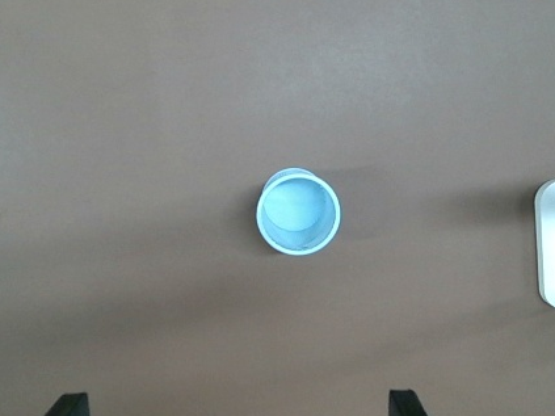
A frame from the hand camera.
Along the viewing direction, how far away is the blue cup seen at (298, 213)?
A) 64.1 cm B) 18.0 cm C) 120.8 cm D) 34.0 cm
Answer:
A)
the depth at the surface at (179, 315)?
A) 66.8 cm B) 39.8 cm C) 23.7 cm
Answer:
A)
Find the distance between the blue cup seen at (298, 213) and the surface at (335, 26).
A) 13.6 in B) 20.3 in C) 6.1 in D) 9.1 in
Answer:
D)
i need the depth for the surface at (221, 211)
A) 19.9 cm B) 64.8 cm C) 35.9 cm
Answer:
B)
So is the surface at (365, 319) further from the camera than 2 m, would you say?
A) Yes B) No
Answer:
B)
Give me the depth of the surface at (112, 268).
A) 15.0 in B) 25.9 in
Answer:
B)
